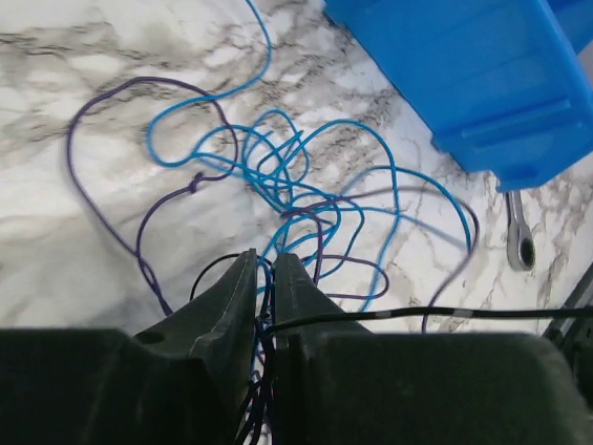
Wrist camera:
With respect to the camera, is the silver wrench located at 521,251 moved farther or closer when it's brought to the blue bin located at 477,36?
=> Closer.
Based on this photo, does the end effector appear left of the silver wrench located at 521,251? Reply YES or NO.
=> YES.
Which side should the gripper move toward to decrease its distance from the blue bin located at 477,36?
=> Right.
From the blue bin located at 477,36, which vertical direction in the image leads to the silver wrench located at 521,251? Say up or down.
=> Down.
